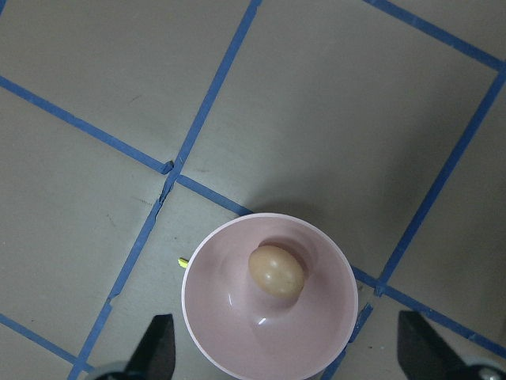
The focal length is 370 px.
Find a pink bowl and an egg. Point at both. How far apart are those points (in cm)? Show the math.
Pink bowl: pixel (257, 336), depth ≈ 36.2 cm
Egg: pixel (277, 272), depth ≈ 33.8 cm
Difference in the image plane ≈ 7.0 cm
Depth difference = 36.2 - 33.8 = 2.4 cm
Total distance = sqrt(difference in the image plane^2 + depth difference^2) = sqrt(7.0^2 + 2.4^2) = 7.4 cm
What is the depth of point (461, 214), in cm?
35.2
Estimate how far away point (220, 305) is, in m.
0.360
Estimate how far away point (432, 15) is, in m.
0.337
